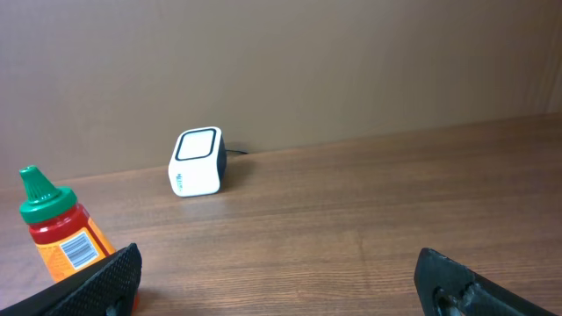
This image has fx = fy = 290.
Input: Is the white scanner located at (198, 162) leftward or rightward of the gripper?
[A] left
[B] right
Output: [A] left
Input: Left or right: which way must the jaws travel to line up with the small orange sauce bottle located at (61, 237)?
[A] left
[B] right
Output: [A] left
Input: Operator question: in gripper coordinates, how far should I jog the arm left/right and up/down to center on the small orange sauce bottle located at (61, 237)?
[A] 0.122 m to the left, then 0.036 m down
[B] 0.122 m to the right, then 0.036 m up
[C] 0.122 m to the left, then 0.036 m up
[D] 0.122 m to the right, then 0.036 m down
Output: [A] 0.122 m to the left, then 0.036 m down
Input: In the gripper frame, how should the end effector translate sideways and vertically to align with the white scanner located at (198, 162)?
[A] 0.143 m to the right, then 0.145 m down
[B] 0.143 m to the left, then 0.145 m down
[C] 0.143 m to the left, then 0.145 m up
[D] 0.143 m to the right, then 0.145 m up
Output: [B] 0.143 m to the left, then 0.145 m down
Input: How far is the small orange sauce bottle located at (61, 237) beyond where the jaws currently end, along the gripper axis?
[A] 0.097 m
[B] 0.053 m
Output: [B] 0.053 m
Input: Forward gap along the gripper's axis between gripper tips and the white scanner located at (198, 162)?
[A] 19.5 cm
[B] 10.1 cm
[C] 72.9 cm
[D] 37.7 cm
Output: [D] 37.7 cm
